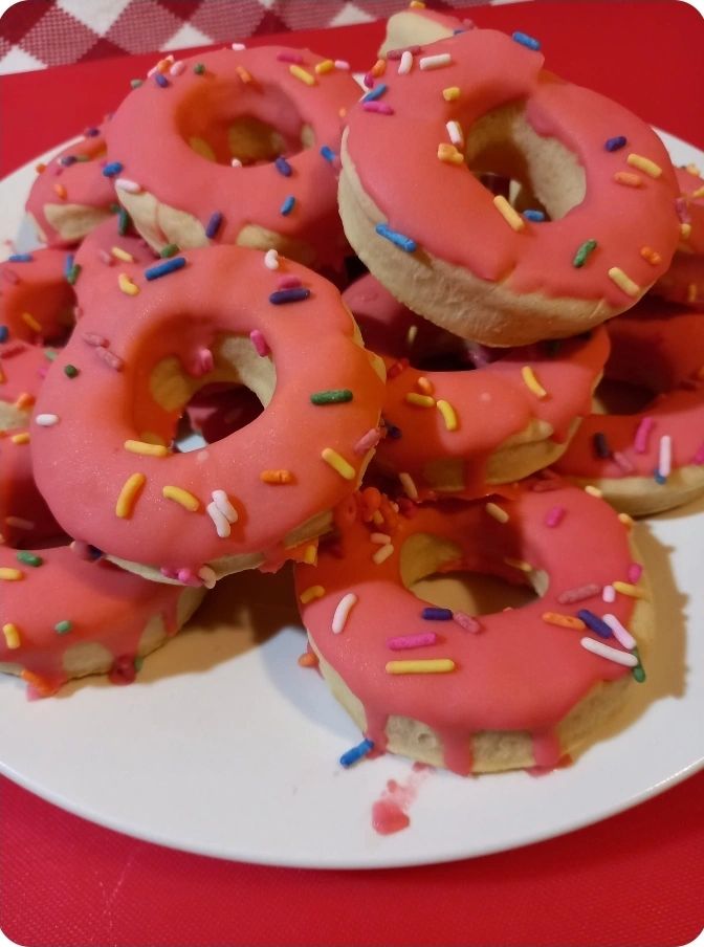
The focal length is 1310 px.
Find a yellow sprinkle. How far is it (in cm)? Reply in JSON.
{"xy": [421, 666], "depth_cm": 24.9}
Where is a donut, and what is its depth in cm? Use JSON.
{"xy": [481, 655], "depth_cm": 25.2}
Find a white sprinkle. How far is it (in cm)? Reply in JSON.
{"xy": [609, 652], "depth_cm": 25.1}
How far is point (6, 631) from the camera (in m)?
0.261
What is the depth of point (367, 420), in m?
0.253
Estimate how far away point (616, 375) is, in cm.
32.8
